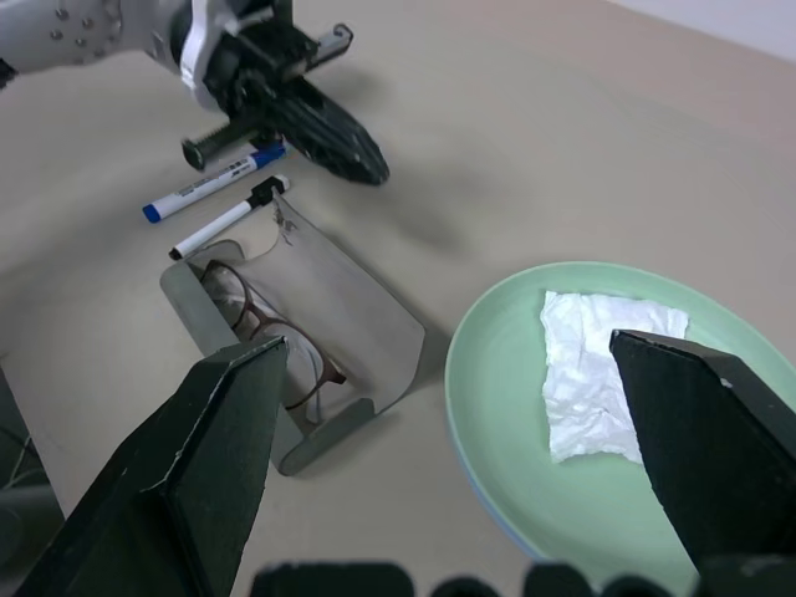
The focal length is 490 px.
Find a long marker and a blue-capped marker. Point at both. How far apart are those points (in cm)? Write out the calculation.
Long marker: at (277, 183), depth ≈ 37.5 cm
Blue-capped marker: at (158, 210), depth ≈ 35.8 cm
Difference across the image ≈ 8.8 cm
Depth difference = 37.5 − 35.8 = 1.7 cm
Distance = √(difference across the image² + depth difference²) = √(8.8² + 1.7²) = 9.0 cm
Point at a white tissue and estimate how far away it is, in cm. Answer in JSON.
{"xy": [590, 419], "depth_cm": 25.3}
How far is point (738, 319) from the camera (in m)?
0.28
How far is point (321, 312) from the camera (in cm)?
30.3
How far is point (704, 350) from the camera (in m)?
0.08
